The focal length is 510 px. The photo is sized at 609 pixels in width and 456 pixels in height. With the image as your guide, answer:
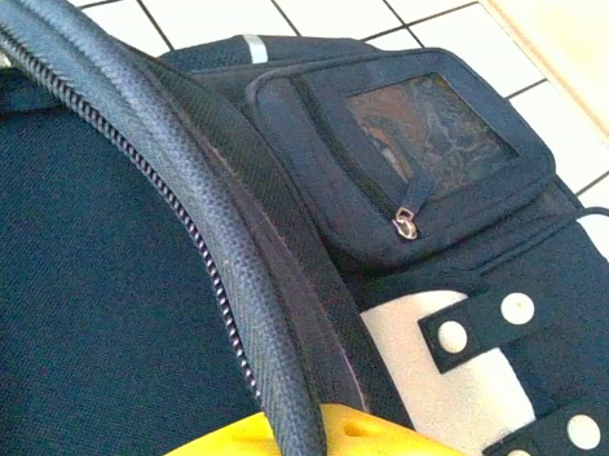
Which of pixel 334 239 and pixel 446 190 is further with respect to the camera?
pixel 446 190

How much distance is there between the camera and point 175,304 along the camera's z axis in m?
0.173

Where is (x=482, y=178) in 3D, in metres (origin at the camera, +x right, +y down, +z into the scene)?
(0.100, -0.027, 0.289)

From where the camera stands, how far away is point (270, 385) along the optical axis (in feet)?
0.226

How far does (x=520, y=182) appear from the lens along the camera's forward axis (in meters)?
0.297

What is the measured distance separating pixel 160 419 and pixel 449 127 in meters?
0.228

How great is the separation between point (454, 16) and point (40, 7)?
0.448 meters

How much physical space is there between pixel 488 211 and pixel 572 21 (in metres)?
0.291

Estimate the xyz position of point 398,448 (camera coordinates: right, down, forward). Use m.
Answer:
(0.013, 0.031, 0.072)

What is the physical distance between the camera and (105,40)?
0.085 m

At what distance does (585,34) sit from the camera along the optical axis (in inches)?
18.33

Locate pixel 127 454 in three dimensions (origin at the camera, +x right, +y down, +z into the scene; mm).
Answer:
(-53, 68, 149)

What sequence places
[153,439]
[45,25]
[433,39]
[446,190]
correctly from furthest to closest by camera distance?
1. [433,39]
2. [446,190]
3. [153,439]
4. [45,25]

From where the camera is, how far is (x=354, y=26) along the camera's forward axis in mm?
427

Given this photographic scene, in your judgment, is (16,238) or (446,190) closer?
(16,238)

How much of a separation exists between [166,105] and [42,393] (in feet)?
0.374

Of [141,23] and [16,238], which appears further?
[141,23]

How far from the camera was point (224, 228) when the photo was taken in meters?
0.072

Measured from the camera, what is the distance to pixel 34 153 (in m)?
0.175

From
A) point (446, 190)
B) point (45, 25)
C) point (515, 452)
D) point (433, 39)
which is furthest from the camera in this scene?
point (433, 39)

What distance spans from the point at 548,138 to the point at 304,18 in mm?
227

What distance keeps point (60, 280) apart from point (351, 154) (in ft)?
0.535

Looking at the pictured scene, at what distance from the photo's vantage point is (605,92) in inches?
18.53
